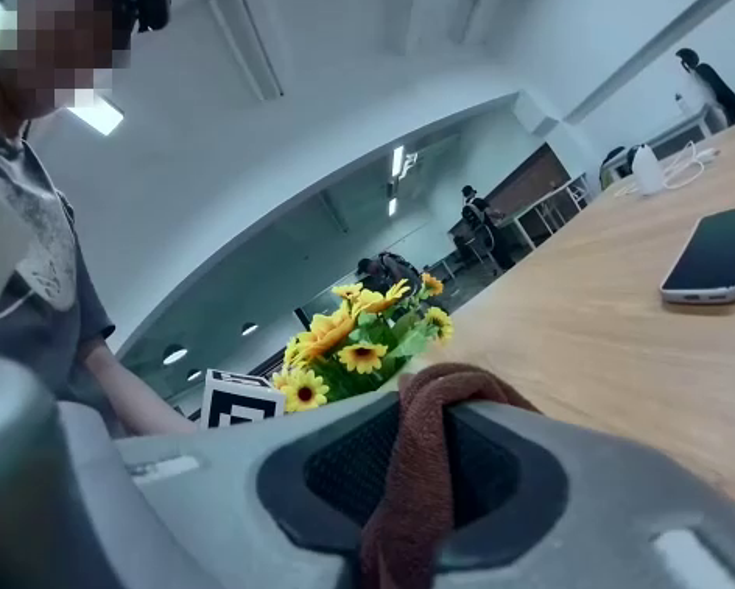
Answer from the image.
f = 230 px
1. How far is the spot at [382, 451] from me, looking through this camera? Don't use digits.
Nine centimetres.
2. Let me know the depth of the spot at [226, 170]. Don't use digits.
Two hundred twenty-one centimetres.
3. The spot at [220, 257] is how far from the spot at [435, 246]? Don't use digits.
Four hundred sixty-four centimetres.
4. Does the spot at [393, 460] sit beyond the 6 centimetres mark from the camera?
Yep.
5. Could you work out the distance between the spot at [499, 158] and the spot at [260, 332]? Don't use digits.
Six hundred sixty-six centimetres.
